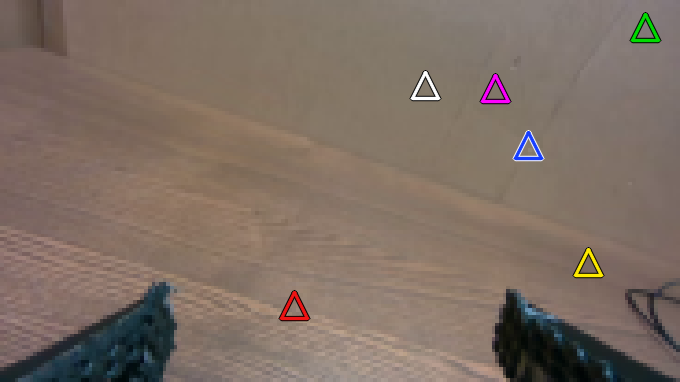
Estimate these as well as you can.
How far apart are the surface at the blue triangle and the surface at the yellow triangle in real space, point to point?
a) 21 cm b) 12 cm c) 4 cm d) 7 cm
a
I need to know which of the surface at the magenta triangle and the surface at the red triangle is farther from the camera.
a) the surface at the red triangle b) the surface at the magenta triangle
b
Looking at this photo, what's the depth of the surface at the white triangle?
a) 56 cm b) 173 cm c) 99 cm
a
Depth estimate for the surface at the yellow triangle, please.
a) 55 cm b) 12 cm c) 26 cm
a
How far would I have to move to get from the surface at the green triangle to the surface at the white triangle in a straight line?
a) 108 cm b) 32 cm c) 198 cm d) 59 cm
b
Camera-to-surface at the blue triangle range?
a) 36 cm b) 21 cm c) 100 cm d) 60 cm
d
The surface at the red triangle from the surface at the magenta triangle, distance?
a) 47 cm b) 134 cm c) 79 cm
a
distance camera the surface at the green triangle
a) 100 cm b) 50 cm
b
